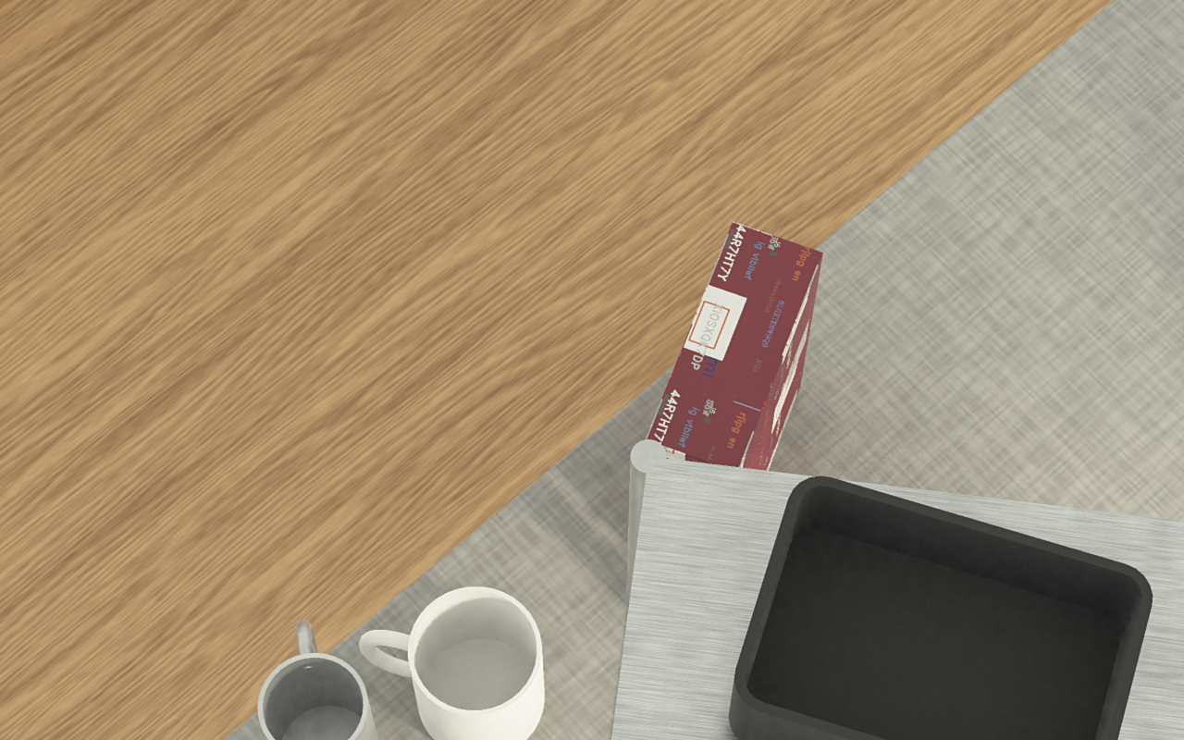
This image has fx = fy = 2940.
> Work out how far the box at (742, 354) is from the camera's viewpoint. Tell me briefly.
The distance from the camera to the box at (742, 354) is 180 centimeters.
> Work out how far the bin at (932, 628) is from the camera's viewpoint. Tell me briefly.
The distance from the camera to the bin at (932, 628) is 168 centimeters.
> Work out how far the point at (189, 128) is from the camera's viewpoint. Tell me briefly.
The distance from the camera to the point at (189, 128) is 301 centimeters.
